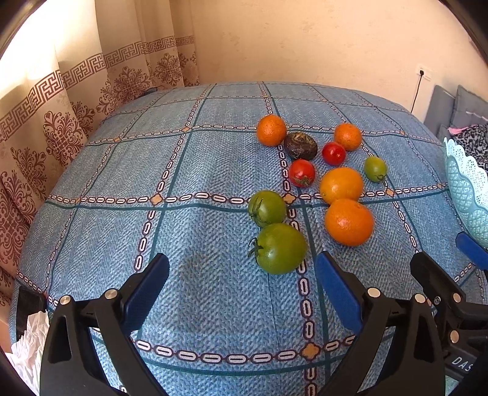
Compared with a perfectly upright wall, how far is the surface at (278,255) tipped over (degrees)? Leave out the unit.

56

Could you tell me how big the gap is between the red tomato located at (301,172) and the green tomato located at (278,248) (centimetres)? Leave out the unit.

6.1

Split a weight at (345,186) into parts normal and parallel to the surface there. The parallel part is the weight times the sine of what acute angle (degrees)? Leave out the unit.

32

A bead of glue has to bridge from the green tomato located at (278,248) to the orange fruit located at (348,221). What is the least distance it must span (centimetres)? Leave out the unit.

2.6

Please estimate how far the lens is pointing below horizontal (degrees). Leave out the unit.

51

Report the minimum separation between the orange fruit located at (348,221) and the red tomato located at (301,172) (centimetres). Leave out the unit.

3.7

